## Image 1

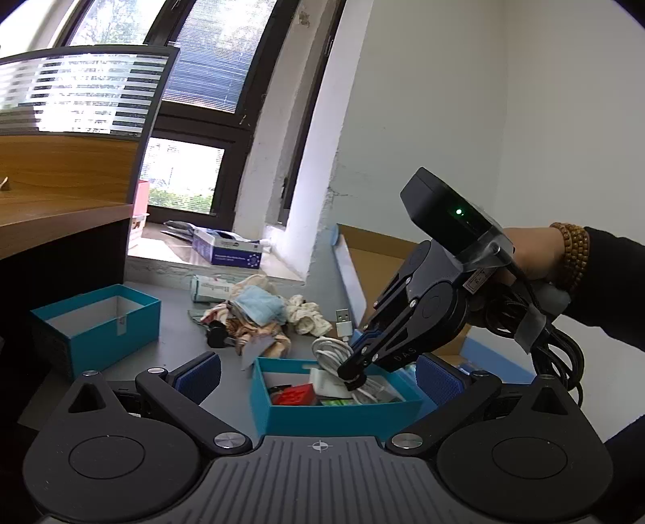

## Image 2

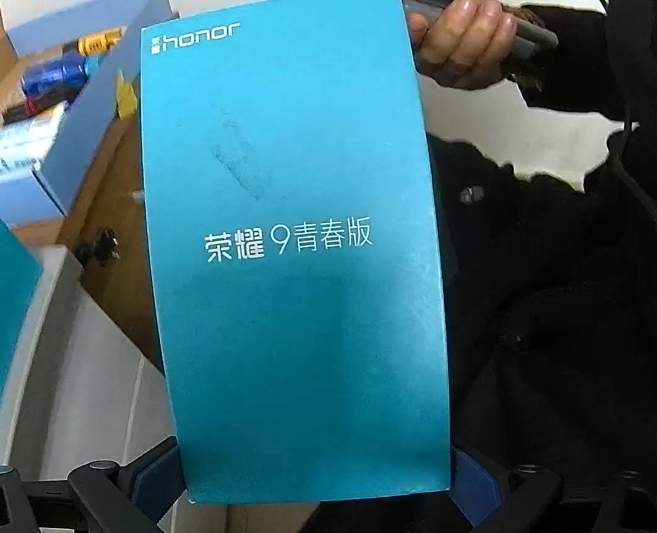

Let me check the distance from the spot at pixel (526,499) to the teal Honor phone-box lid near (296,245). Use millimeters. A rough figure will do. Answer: 80 mm.
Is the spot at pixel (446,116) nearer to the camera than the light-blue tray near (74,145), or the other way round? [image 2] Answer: The light-blue tray near (74,145).
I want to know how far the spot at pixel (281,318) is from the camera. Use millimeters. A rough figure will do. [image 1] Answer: 480 mm.
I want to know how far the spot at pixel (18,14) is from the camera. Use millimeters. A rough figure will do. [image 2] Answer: 626 mm.
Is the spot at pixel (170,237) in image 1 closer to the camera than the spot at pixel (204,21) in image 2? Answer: No.
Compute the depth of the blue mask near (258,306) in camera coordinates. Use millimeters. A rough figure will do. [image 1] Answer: 433 mm.
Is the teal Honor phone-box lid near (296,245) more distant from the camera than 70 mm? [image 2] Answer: Yes.
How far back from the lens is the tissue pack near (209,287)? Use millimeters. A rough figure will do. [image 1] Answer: 539 mm.
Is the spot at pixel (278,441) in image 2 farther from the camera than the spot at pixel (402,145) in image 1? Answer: No.
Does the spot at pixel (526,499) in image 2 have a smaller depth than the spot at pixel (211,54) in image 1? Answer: Yes.
